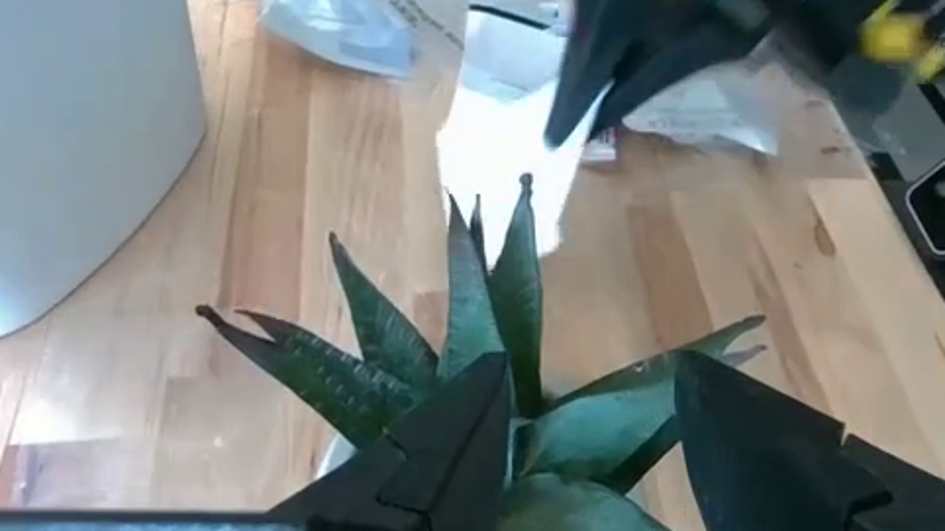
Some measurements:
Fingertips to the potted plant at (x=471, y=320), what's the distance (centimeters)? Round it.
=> 4 cm.
